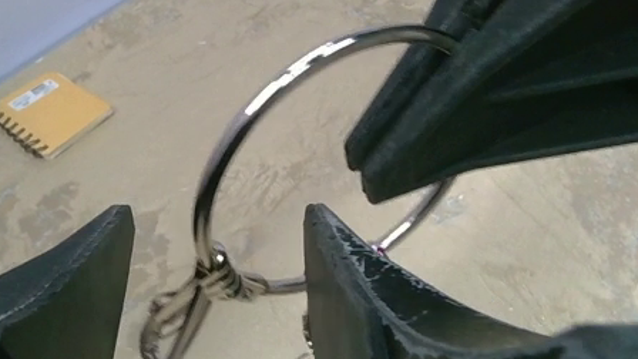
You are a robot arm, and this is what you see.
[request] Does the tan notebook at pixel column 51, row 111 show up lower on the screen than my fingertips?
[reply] No.
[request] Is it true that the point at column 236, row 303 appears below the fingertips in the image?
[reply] Yes.
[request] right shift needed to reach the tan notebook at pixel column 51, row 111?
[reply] No.
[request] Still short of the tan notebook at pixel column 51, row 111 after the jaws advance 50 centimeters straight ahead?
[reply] No.
